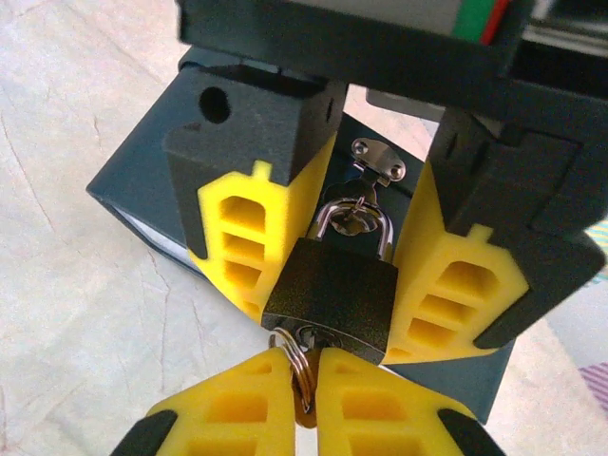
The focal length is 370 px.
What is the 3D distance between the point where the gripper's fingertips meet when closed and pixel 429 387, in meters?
0.068

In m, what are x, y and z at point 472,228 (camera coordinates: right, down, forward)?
(0.029, 0.000, 0.062)

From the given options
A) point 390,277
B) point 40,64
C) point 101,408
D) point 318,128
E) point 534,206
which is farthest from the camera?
point 40,64

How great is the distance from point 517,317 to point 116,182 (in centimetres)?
12.4

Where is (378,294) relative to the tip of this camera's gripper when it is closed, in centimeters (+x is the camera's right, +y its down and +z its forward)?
(1.8, -1.9, 0.1)

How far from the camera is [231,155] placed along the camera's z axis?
0.068 metres

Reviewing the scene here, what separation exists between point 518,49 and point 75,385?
21.7 cm

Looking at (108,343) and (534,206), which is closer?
(534,206)

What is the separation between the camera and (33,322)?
0.186 meters

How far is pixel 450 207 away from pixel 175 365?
0.194m

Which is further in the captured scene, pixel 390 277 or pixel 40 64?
pixel 40 64

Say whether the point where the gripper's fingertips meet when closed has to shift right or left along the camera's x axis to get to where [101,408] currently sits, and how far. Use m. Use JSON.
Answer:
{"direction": "left", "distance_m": 0.099}

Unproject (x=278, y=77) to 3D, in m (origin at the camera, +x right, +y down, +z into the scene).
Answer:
(-0.004, -0.027, 0.067)

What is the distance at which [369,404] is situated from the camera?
0.234ft

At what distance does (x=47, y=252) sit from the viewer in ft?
0.676

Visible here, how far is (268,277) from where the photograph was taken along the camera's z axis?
0.094 m

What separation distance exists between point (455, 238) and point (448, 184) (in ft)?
0.037

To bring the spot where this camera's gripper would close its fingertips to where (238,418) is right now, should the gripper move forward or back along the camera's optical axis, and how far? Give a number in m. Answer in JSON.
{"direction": "back", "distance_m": 0.020}

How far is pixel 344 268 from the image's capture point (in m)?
0.098

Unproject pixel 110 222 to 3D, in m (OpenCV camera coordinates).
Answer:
(-0.120, -0.004, 0.235)

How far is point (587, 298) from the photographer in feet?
1.534

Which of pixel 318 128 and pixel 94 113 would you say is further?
pixel 94 113

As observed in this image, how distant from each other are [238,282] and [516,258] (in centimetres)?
6.5

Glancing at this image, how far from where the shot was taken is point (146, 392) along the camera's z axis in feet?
0.645

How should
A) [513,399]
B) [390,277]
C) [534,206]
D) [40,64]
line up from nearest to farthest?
[534,206] → [390,277] → [40,64] → [513,399]

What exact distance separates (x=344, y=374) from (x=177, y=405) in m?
0.033

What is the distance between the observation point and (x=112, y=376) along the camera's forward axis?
7.57 inches
